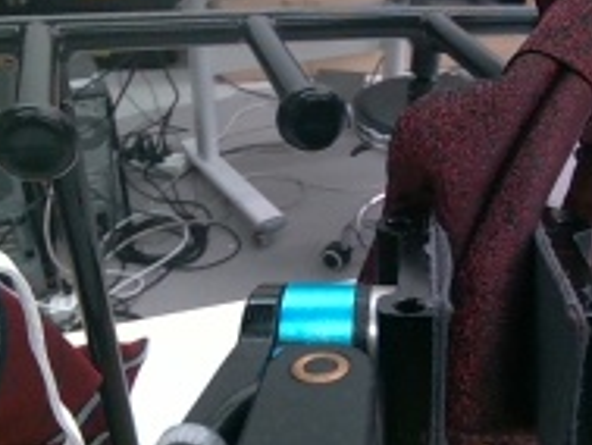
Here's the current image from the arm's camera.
What's the depth to pixel <562, 39>? ~0.085 m
What's the depth to pixel <101, 402>? ~0.208 m
Next: depth of pixel <151, 79> minus depth of pixel <86, 255>. ~2.352 m
I want to know how far pixel <64, 148> is from pixel <449, 20>. ~0.094 m
Which lies at the greater depth: pixel <449, 20> or pixel <164, 264>? Pixel <164, 264>
Please tell me the depth of pixel <64, 148> as seen from the camera. ~0.115 m
